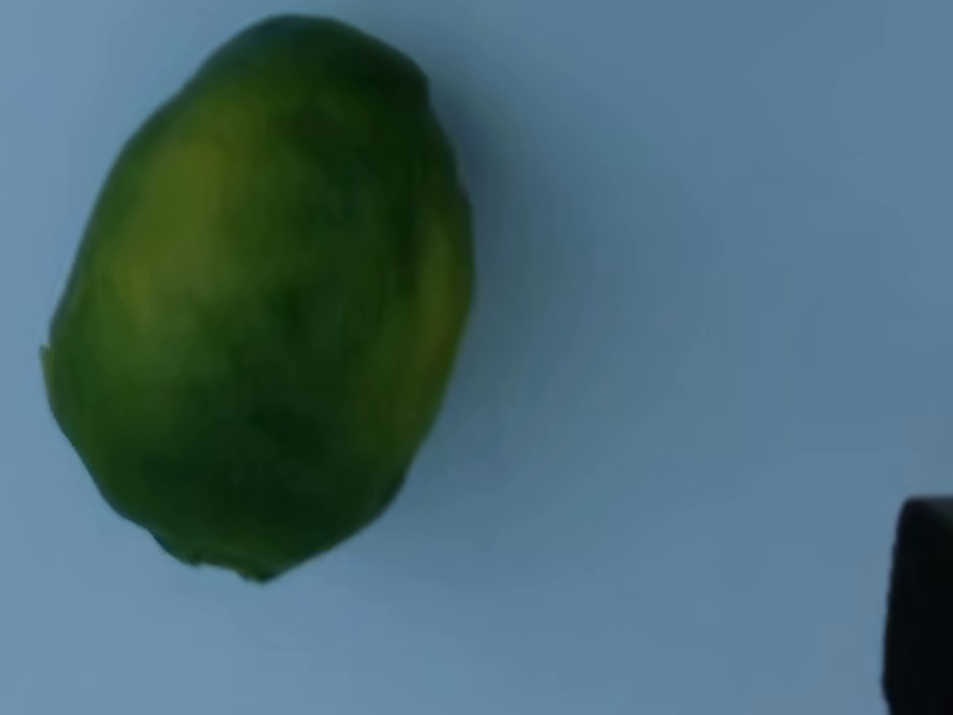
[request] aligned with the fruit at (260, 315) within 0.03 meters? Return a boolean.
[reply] True
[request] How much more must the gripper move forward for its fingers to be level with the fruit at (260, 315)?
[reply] Close to 2.4 inches.
